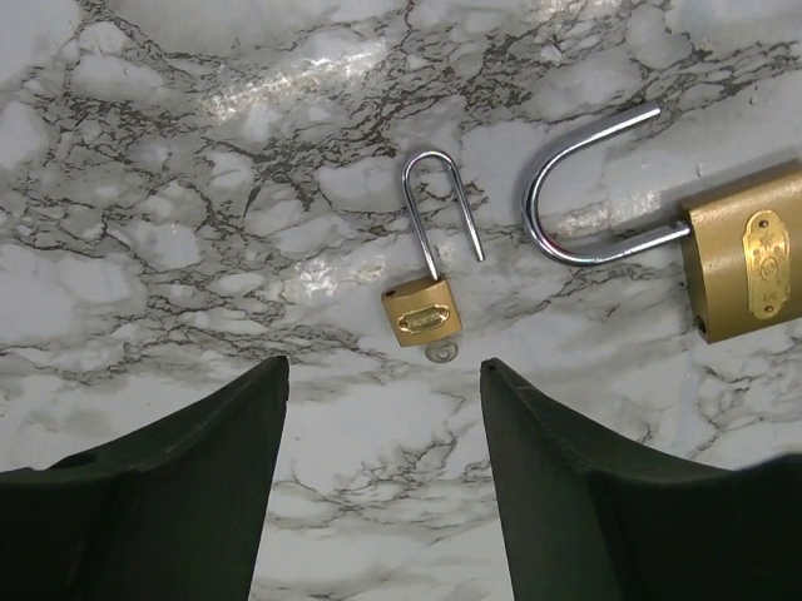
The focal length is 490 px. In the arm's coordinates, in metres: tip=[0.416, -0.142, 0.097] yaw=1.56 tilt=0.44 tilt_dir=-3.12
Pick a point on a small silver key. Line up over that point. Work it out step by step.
Small silver key: pixel (441, 354)
Going straight down, the gripper lands at: (393, 275)
Offset right in the image ≈ 0.023 m
Offset up in the image ≈ -0.043 m
Image right, in the arm's axes = (cos(yaw), sin(yaw)) = (cos(1.56), sin(1.56)) = (0.011, 1.000)
Image up, in the arm's axes = (-sin(yaw), cos(yaw)) = (-1.000, 0.011)
Move = offset right * image right + offset up * image up = 0.023 * (0.011, 1.000) + (-0.043) * (-1.000, 0.011) = (0.043, 0.023) m
Goal = tip + move = (0.416, -0.142) + (0.043, 0.023) = (0.459, -0.119) m
Distance to move = sqrt(0.043^2 + 0.023^2) = 0.049 m
Already lined up (within 0.02 m)? 0.049 >= 0.02, so no
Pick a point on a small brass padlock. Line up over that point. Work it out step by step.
Small brass padlock: pixel (422, 312)
Going straight down, the gripper lands at: (393, 275)
Offset right in the image ≈ 0.013 m
Offset up in the image ≈ -0.013 m
Image right, in the arm's axes = (cos(yaw), sin(yaw)) = (cos(1.56), sin(1.56)) = (0.011, 1.000)
Image up, in the arm's axes = (-sin(yaw), cos(yaw)) = (-1.000, 0.011)
Move = offset right * image right + offset up * image up = 0.013 * (0.011, 1.000) + (-0.013) * (-1.000, 0.011) = (0.013, 0.013) m
Goal = tip + move = (0.416, -0.142) + (0.013, 0.013) = (0.429, -0.129) m
Distance to move = sqrt(0.013^2 + 0.013^2) = 0.018 m
Already lined up (within 0.02 m)? 0.018 < 0.02, so yes
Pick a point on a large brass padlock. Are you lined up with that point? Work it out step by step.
Large brass padlock: pixel (752, 266)
Going straight down, the gripper lands at: (393, 275)
Offset right in the image ≈ 0.144 m
Offset up in the image ≈ 0.012 m
Image right, in the arm's axes = (cos(yaw), sin(yaw)) = (cos(1.56), sin(1.56)) = (0.011, 1.000)
Image up, in the arm's axes = (-sin(yaw), cos(yaw)) = (-1.000, 0.011)
Move = offset right * image right + offset up * image up = 0.144 * (0.011, 1.000) + 0.012 * (-1.000, 0.011) = (-0.010, 0.144) m
Goal = tip + move = (0.416, -0.142) + (-0.010, 0.144) = (0.406, 0.002) m
Distance to move = sqrt((-0.010)^2 + 0.144^2) = 0.144 m
Lined up (within 0.02 m)? 0.144 >= 0.02, so no
